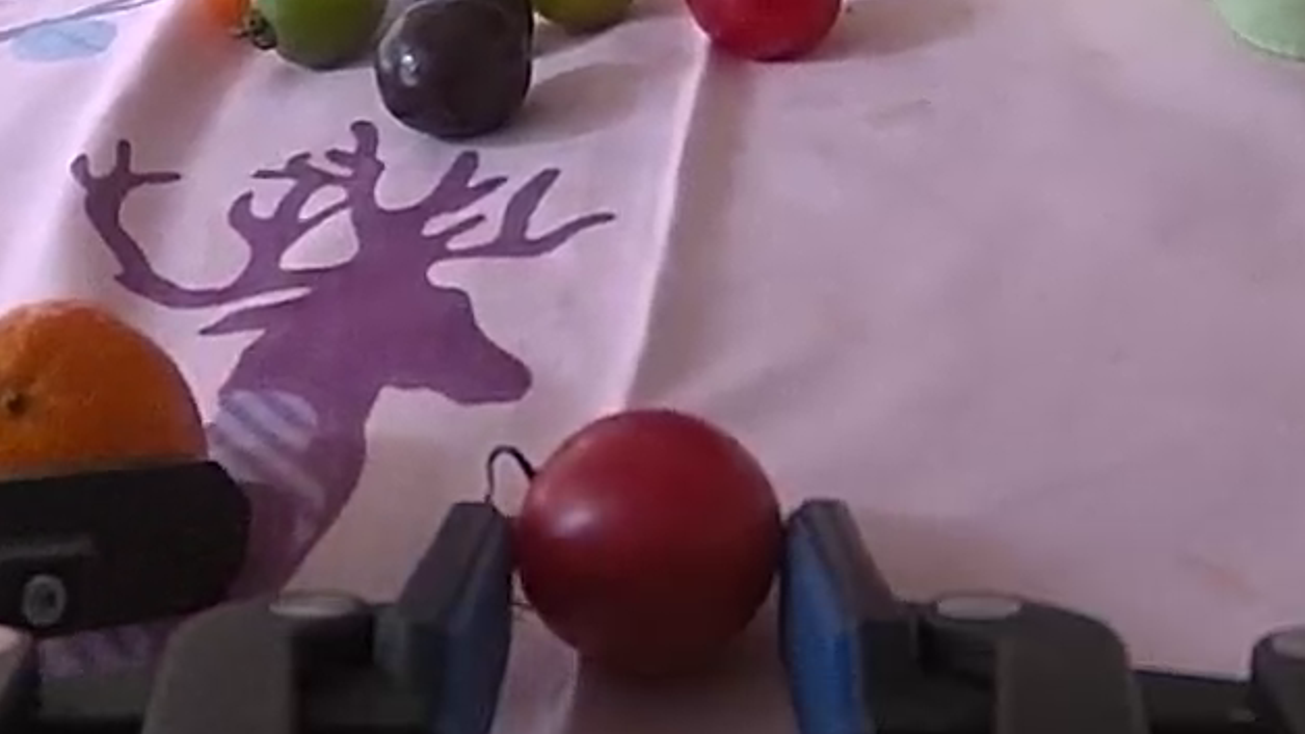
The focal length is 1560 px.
| breadth of the red tomato | 25 mm |
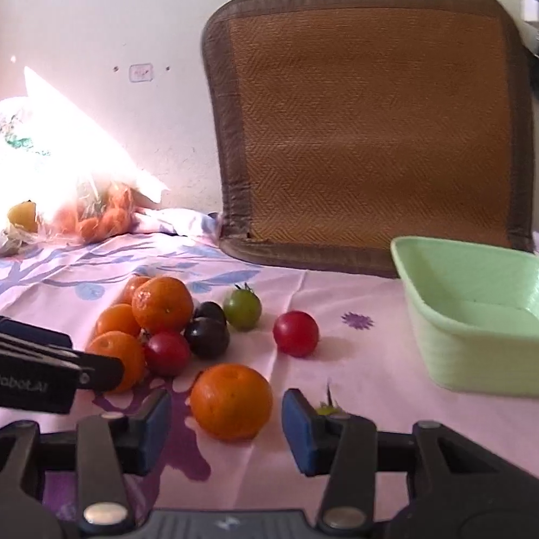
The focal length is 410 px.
| breadth of the lone orange mandarin | 42 mm |
